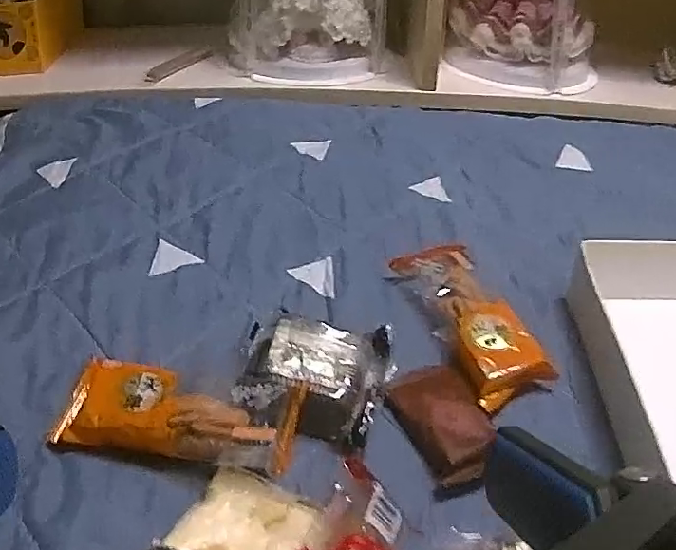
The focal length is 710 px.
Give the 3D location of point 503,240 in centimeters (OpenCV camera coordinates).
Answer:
(13.1, -2.6, 54.8)

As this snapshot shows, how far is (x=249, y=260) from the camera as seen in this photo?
0.494 metres

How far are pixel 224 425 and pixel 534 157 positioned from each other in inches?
16.75

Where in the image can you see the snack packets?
(309, 428)

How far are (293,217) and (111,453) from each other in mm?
244

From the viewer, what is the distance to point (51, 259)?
471 mm

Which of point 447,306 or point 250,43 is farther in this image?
point 250,43

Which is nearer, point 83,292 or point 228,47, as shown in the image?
point 83,292

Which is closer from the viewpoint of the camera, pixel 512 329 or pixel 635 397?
pixel 635 397

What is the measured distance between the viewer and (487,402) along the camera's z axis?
16.18 inches

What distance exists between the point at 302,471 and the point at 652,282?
305 millimetres

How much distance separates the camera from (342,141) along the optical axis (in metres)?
0.629

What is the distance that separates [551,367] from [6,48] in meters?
0.665

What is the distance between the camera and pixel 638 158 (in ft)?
2.165

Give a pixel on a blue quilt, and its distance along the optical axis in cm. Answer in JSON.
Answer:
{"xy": [157, 199], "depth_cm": 53.7}

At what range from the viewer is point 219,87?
70.5 centimetres

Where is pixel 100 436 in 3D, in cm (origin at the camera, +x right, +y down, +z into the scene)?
(-12.4, 8.6, 35.1)

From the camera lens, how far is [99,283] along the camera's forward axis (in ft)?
1.501

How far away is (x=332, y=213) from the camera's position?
0.546 m
